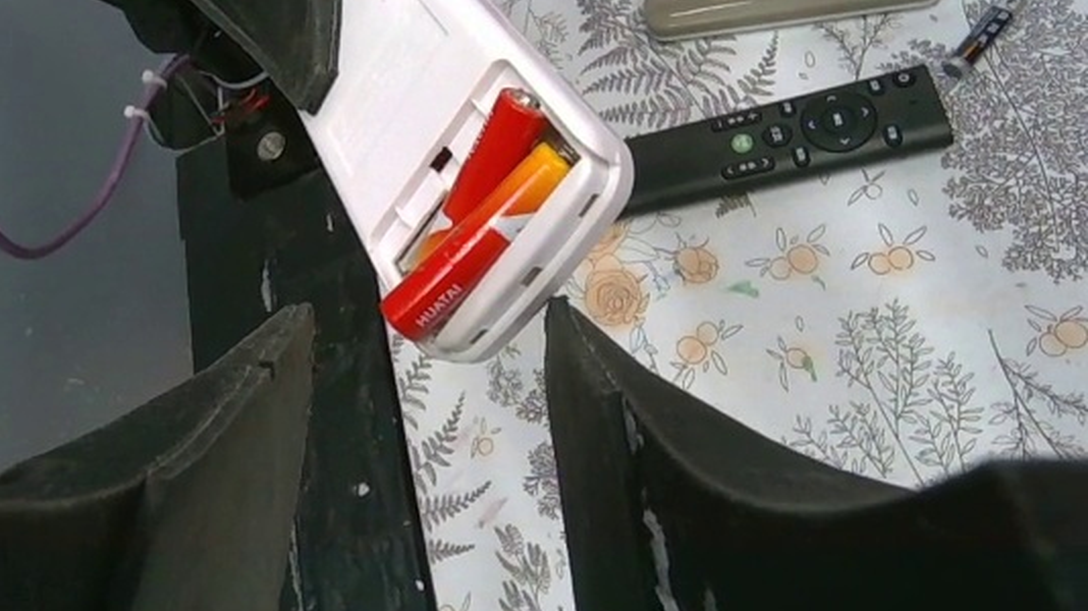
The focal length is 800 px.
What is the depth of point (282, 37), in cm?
19.9
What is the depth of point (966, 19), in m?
0.350
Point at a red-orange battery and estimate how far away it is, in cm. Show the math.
Location: (424, 300)
Edge pixels: (396, 329), (569, 151)
Size in the image = √((569 − 396)² + (329 − 151)²) = 248 px
True size ≈ 4.5 cm
Distance from the camera = focal length × true size / size in the image = 800 × 4.5 / 248 = 14.5 cm
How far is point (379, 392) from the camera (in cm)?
40.3
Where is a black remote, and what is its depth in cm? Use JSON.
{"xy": [887, 117], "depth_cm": 33.4}
